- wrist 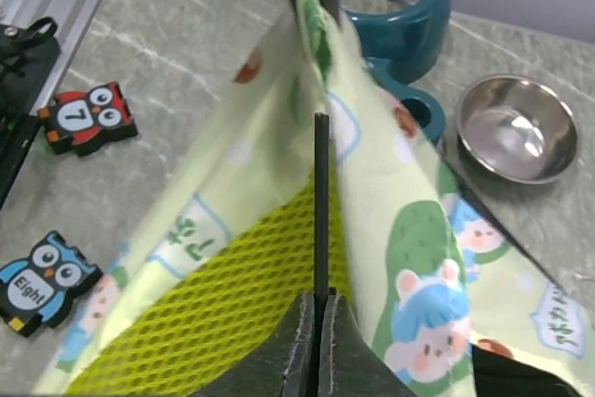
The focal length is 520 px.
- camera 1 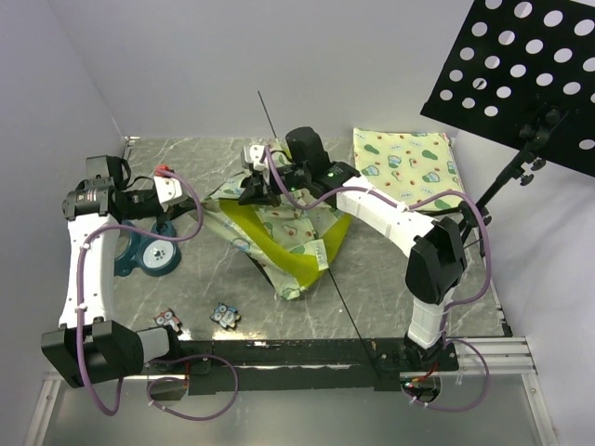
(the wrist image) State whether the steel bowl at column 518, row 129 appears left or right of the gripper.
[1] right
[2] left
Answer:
[1] right
